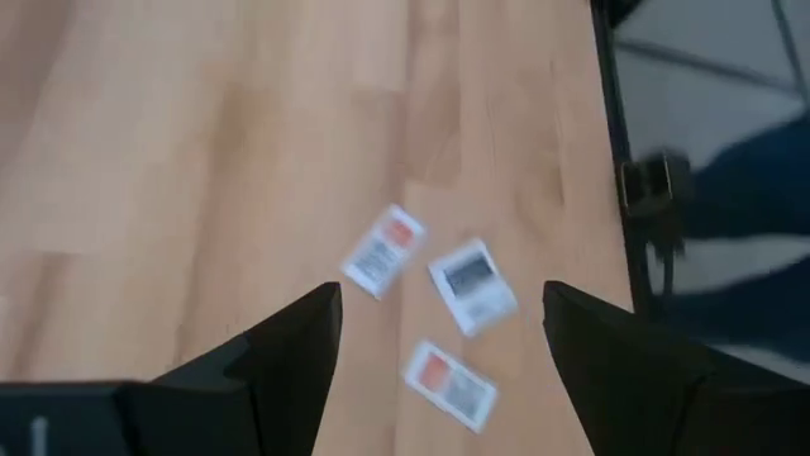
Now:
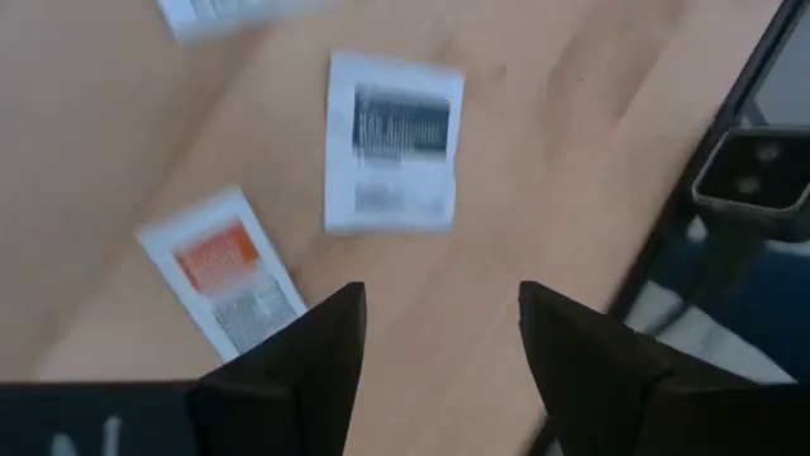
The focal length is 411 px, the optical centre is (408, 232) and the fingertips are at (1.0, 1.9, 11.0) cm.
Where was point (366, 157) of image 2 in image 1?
[463, 296]
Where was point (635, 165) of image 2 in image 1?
[588, 215]
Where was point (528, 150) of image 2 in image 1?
[528, 247]
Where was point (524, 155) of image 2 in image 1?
[528, 251]
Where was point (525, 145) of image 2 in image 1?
[525, 246]
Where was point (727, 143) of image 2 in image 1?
[625, 173]
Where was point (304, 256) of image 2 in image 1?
[464, 353]
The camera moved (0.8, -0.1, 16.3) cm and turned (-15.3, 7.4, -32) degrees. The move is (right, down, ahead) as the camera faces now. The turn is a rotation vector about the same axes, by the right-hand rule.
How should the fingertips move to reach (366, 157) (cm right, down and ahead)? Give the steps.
In image 1: (463, 296)
Lens distortion: small
With the camera's turn undone = (463, 296) rotated by (15.3, -7.4, 32) degrees = (400, 196)
Parallax in y = 196 - 157 = 39 px
Pixels from centre = 196 - 232 = -36 px
Depth = (focal length × move down - pixels from centre × move ahead) / parallax = (411 × (-0.1) - (-36) × 16.3) / 39 = (-41.1 - (-586.8)) / 39 = 545.7 / 39 = 14.0 cm
Right of the camera = (x - centre x) × depth / focal length = (366 - 408) × 14.0 / 411 = -1.4 cm
Down from the camera = (y - centre y) × depth / focal length = (157 - 232) × 14.0 / 411 = -2.6 cm
From the fingertips = (right, down, depth) - fingertips = (-1.4, -2.6, 14.0) - (1.0, 1.9, 11.0) = (-2.4, -4.5, 3.0) cm
If I closed now, would that point be between the fingertips? no
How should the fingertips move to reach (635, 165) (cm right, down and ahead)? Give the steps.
In image 1: (588, 215)
Lens distortion: small
With the camera's turn undone = (588, 215) rotated by (15.3, -7.4, 32) degrees = (544, 193)
Parallax in x = 544 - 635 = -91 px
Pixels from centre = 544 - 408 = 136 px
Depth = (focal length × move right - pixels from centre × move ahead) / parallax = (411 × 0.8 - 136 × 16.3) / (-91) = (328.8 - 2216.8) / (-91) = -1888 / (-91) = 20.7 cm
Right of the camera = (x - centre x) × depth / focal length = (635 - 408) × 20.7 / 411 = 11.4 cm
Down from the camera = (y - centre y) × depth / focal length = (165 - 232) × 20.7 / 411 = -3.4 cm
From the fingertips = (right, down, depth) - fingertips = (11.4, -3.4, 20.7) - (1.0, 1.9, 11.0) = (10.4, -5.3, 9.7) cm
If I closed now, would that point be between the fingertips? no
